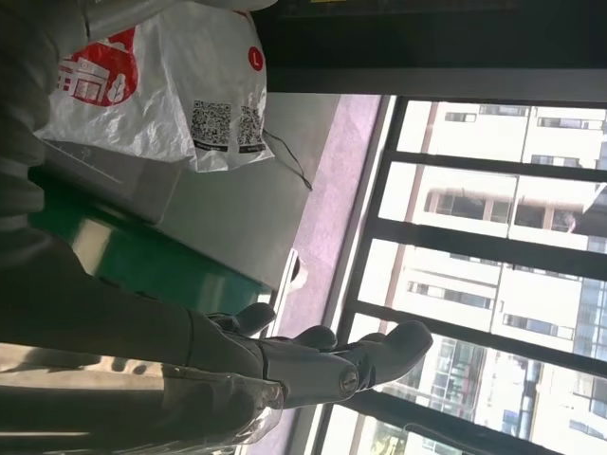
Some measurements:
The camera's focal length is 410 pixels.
Q1. Need depth of the spot at (x=511, y=31) from the camera. Answer in centimeters.
A1. 27.2 cm

Q2. Give me the range from the camera to the spot at (x=454, y=25). Answer in centimeters.
A2. 28.9 cm

Q3. what is distance between the spot at (x=216, y=194) and the spot at (x=511, y=31)
Answer in centimeters.
A3. 34.2 cm

Q4. Compare the depth of the spot at (x=216, y=194) and the spot at (x=126, y=45); which is closer to the camera?
A4. the spot at (x=126, y=45)

Q5. What distance separates the spot at (x=76, y=152) from the camera (centimeters)?
A5. 30.5 cm

Q6. The spot at (x=76, y=152) is how far from the spot at (x=454, y=25) (centimeters)?
A6. 29.0 cm

